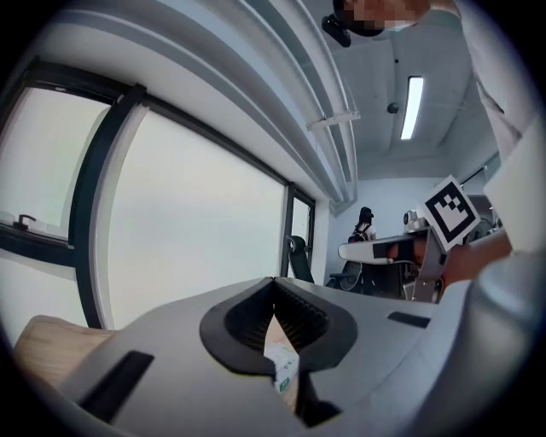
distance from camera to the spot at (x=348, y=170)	116.3 in
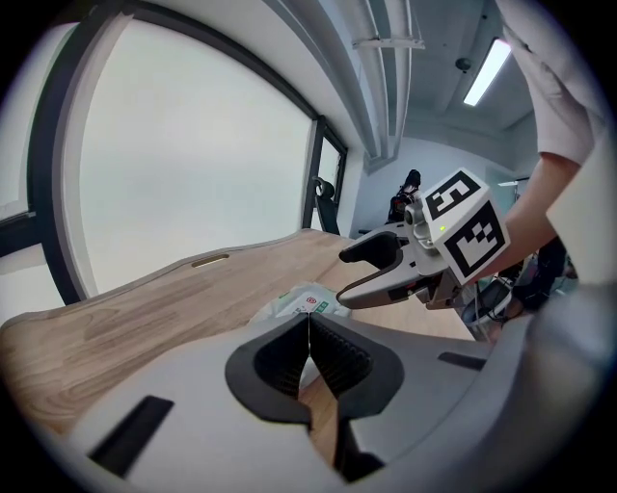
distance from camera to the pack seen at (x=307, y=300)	9.2 in
